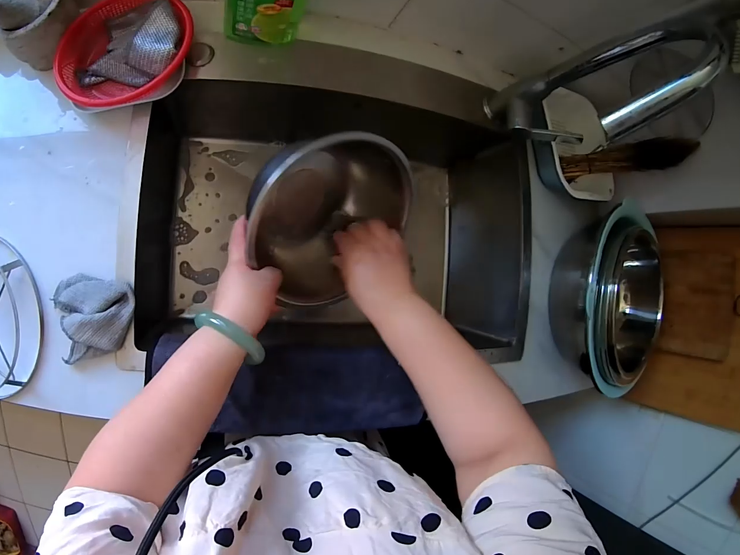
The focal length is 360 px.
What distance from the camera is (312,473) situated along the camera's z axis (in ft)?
0.994

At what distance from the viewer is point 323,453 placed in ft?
1.056

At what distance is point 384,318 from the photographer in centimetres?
37.1

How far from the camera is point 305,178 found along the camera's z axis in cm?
44.6

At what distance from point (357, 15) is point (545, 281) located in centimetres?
50.7

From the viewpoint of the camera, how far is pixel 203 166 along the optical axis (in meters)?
0.565

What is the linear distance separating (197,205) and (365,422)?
0.443 m

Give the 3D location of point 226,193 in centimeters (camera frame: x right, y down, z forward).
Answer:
(-24.4, -14.7, 58.1)

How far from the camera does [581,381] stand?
555 millimetres

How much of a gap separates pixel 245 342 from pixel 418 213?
451 millimetres

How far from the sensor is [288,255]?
0.450 m

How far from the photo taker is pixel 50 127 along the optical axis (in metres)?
0.286

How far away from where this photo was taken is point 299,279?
463 mm

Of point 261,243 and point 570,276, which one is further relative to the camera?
point 570,276

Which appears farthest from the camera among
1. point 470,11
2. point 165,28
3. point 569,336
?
point 569,336

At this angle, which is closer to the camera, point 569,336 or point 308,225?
point 308,225

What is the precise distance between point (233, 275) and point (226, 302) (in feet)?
0.091

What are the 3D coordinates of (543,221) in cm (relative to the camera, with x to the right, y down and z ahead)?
(29.9, -9.3, 56.2)

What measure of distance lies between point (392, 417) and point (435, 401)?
14.2 cm

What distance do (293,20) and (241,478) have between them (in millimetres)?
470

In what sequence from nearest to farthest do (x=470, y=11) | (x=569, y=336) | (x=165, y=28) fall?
(x=165, y=28) < (x=470, y=11) < (x=569, y=336)

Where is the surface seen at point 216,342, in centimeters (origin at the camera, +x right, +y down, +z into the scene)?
(-13.1, 5.7, 29.1)
